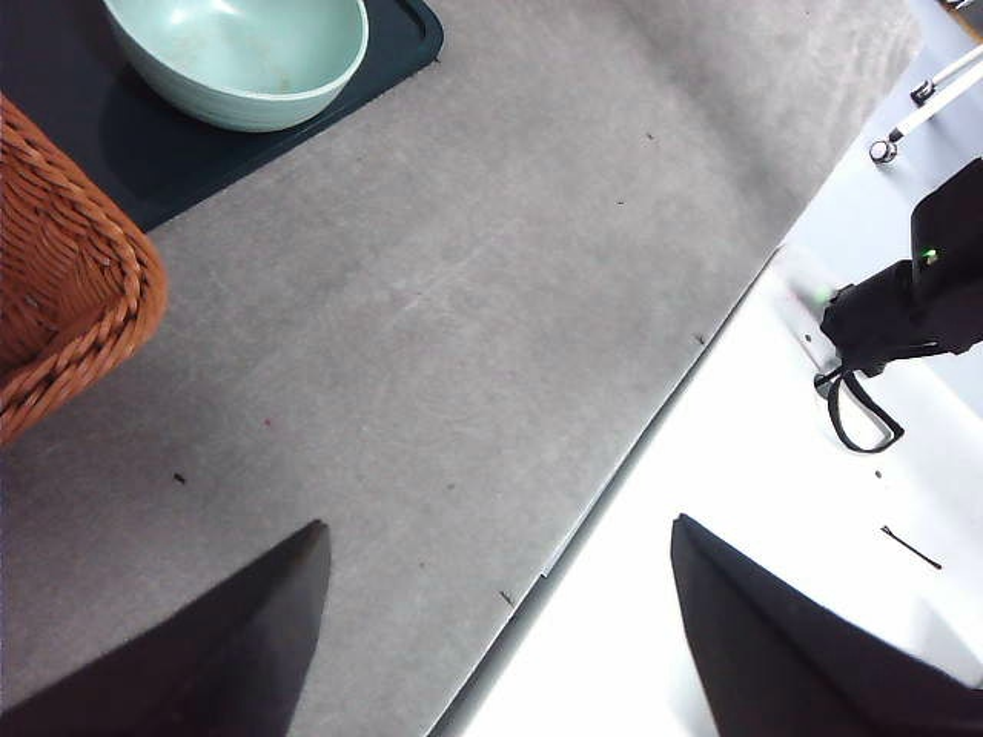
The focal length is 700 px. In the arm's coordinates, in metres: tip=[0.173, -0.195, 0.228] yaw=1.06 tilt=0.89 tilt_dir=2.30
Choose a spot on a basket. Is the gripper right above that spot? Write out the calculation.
Basket: pixel (62, 292)
Where the gripper would land: (321, 647)
Offset right in the picture ≈ -0.121 m
Offset up in the picture ≈ 0.125 m
Picture right, in the arm's axes = (cos(yaw), sin(yaw)) = (cos(1.06), sin(1.06)) = (0.489, 0.872)
Picture up, in the arm's axes = (-sin(yaw), cos(yaw)) = (-0.872, 0.489)
Move = offset right * picture right + offset up * picture up = -0.121 * (0.489, 0.872) + 0.125 * (-0.872, 0.489) = (-0.168, -0.044) m
Goal = tip + move = (0.173, -0.195) + (-0.168, -0.044) = (0.005, -0.239) m
Length of the move = sqrt((-0.168)^2 + (-0.044)^2) = 0.174 m
Lined up (within 0.02 m)? 0.174 >= 0.02, so no
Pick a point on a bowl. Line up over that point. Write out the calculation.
Bowl: pixel (238, 54)
Where the gripper would land: (321, 647)
Offset right in the picture ≈ -0.082 m
Offset up in the picture ≈ 0.295 m
Picture right, in the arm's axes = (cos(yaw), sin(yaw)) = (cos(1.06), sin(1.06)) = (0.489, 0.872)
Picture up, in the arm's axes = (-sin(yaw), cos(yaw)) = (-0.872, 0.489)
Move = offset right * picture right + offset up * picture up = -0.082 * (0.489, 0.872) + 0.295 * (-0.872, 0.489) = (-0.297, 0.073) m
Goal = tip + move = (0.173, -0.195) + (-0.297, 0.073) = (-0.124, -0.122) m
Length of the move = sqrt((-0.297)^2 + 0.073^2) = 0.306 m
Lined up before moving (within 0.02 m)? 0.306 >= 0.02, so no
